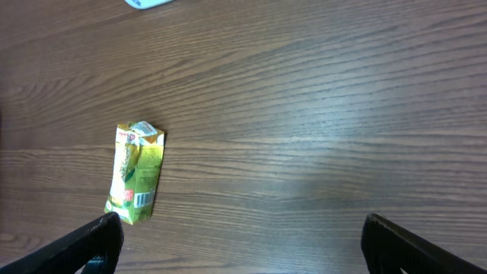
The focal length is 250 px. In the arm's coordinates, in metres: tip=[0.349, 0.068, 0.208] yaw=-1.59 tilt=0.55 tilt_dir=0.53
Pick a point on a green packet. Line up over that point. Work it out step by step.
Green packet: at (139, 139)
Where the gripper would land: (295, 171)
Offset right in the picture ≈ -0.206 m
Offset up in the picture ≈ 0.037 m
Picture right, in the arm's axes = (cos(yaw), sin(yaw)) = (cos(-1.59), sin(-1.59)) = (-0.019, -1.000)
Picture up, in the arm's axes = (-sin(yaw), cos(yaw)) = (1.000, -0.019)
Move = offset right · picture right + offset up · picture up = -0.206 · (-0.019, -1.000) + 0.037 · (1.000, -0.019) = (0.041, 0.205) m
Goal = tip + move = (0.349, 0.068) + (0.041, 0.205) = (0.390, 0.273) m
Length of the move = √(0.041² + 0.205²) = 0.209 m
Already lined up (within 0.02 m)? 0.209 ≥ 0.02, so no
